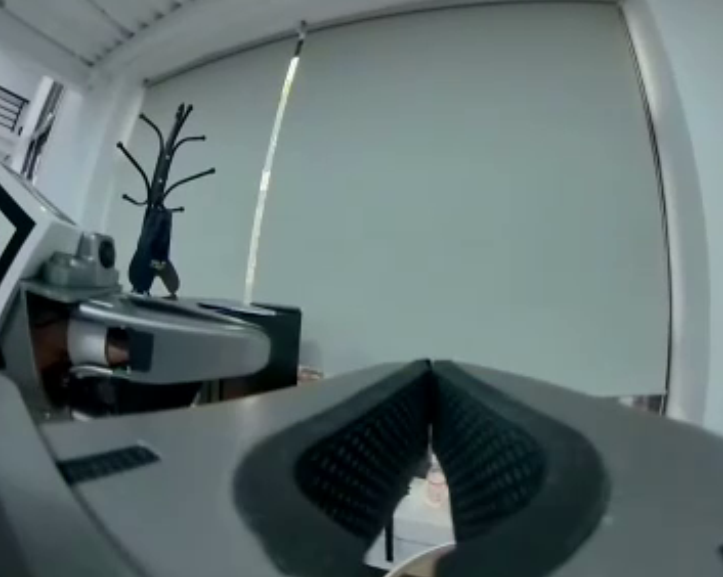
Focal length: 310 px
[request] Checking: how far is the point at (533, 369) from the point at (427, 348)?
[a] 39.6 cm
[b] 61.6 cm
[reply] [a]
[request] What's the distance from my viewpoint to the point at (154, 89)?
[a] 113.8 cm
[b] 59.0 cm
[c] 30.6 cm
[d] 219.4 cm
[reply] [d]
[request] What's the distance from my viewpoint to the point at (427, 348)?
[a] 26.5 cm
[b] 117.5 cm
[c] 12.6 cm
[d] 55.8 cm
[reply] [b]
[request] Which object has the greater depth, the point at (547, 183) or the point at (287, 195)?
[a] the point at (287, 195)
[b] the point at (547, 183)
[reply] [a]
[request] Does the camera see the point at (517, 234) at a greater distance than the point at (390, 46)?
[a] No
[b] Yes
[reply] [a]
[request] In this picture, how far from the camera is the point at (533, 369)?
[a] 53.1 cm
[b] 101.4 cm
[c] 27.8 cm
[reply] [b]
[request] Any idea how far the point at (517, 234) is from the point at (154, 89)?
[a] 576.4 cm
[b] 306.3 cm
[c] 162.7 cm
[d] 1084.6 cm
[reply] [b]
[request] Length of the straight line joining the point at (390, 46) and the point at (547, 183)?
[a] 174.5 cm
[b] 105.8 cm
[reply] [b]
